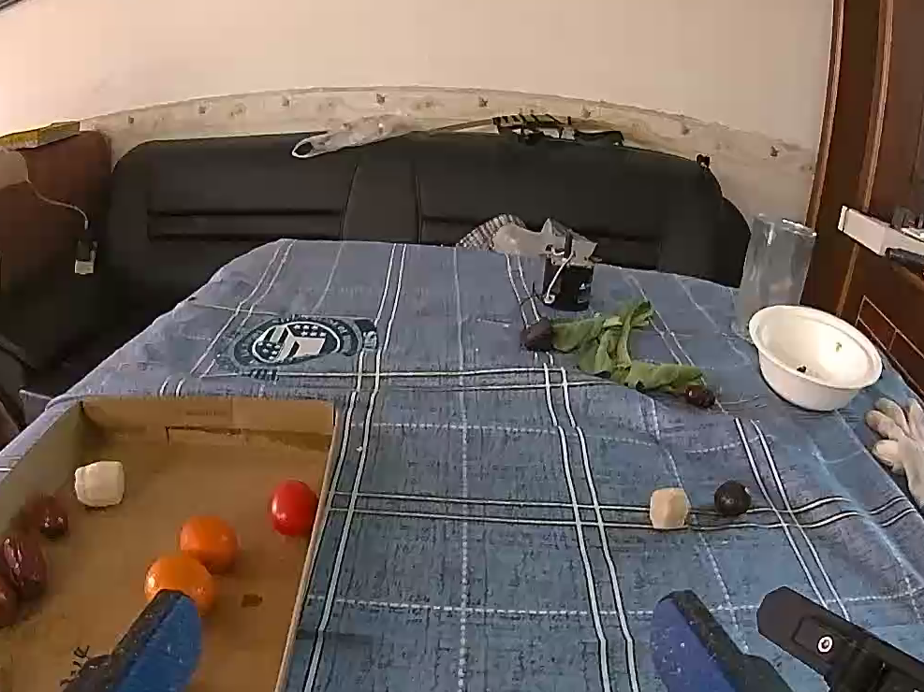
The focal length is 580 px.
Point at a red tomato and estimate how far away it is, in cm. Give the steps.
Pixel: (293, 506)
Edges: (286, 536), (298, 481)
Size in the image = sqrt((298 - 286)**2 + (536 - 481)**2) = 56 px
Real size ~ 3.1 cm
Depth = focal length * real size / size in the image = 580 * 3.1 / 56 = 32.1 cm
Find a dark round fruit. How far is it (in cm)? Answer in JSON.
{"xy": [731, 497], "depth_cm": 34.9}
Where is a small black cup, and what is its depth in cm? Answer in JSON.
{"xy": [567, 289], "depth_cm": 61.7}
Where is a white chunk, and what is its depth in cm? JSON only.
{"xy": [99, 482], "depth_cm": 31.6}
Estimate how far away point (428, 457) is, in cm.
39.5
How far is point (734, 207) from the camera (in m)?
1.311
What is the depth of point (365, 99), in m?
1.469
